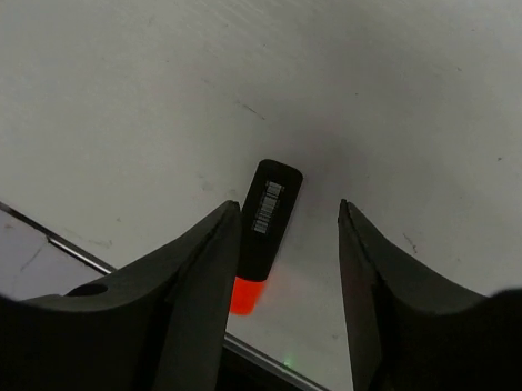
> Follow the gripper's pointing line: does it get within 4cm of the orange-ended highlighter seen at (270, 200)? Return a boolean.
False
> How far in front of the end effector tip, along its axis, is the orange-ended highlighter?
4.6cm.
